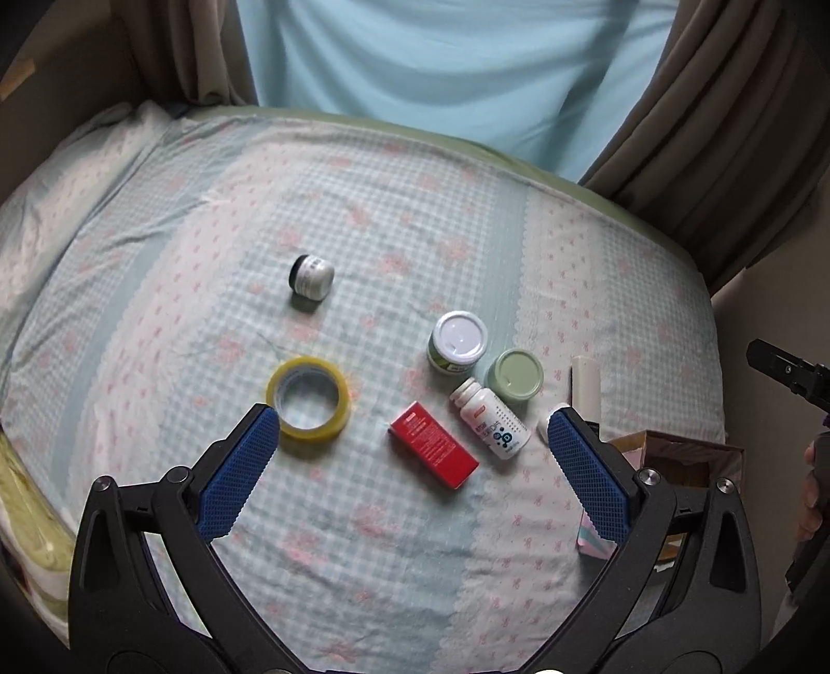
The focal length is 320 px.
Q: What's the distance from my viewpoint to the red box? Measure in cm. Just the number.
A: 32.4
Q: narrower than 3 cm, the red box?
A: No
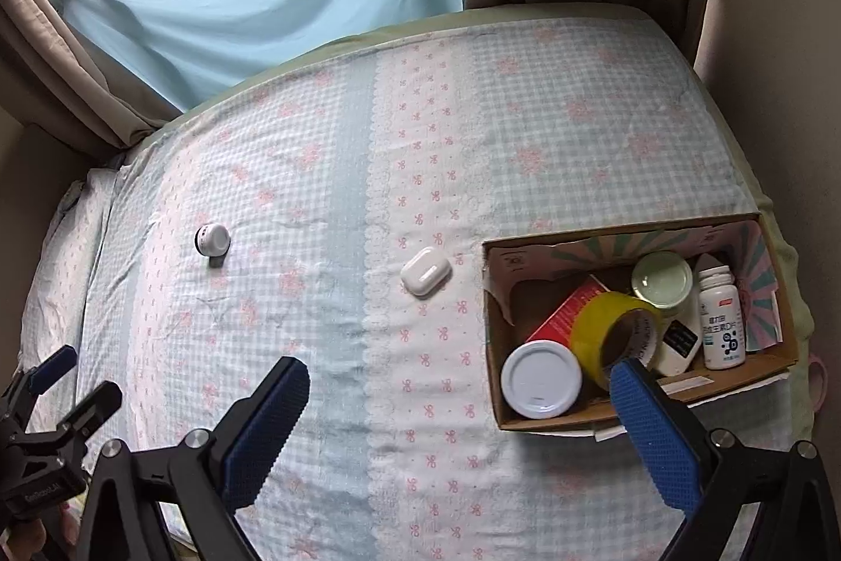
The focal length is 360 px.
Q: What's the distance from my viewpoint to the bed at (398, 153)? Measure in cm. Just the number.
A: 48.7
